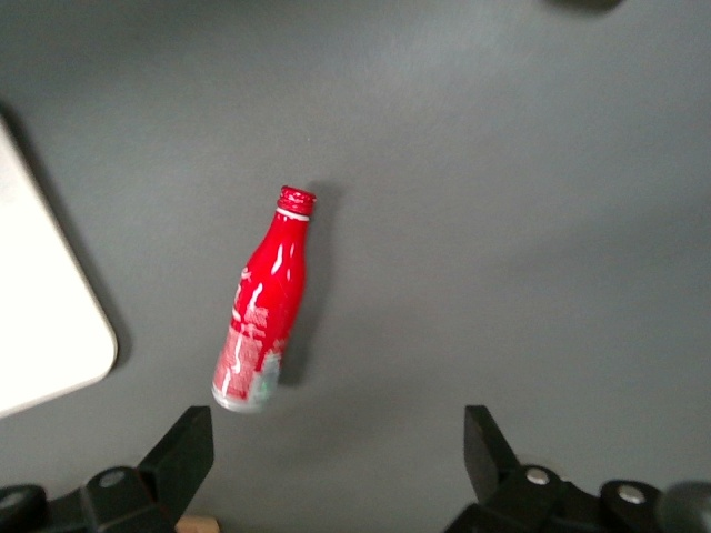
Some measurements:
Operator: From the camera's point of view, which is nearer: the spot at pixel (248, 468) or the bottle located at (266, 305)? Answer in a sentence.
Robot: Weighing the spot at pixel (248, 468) against the bottle located at (266, 305) for camera distance, the nearer is the bottle located at (266, 305).
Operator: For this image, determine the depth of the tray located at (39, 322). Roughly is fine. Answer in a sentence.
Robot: The tray located at (39, 322) lies at roughly 379 millimetres from the camera.
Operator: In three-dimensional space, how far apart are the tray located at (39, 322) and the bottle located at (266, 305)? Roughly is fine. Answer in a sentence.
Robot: The segment joining the tray located at (39, 322) and the bottle located at (266, 305) has a length of 226 millimetres.
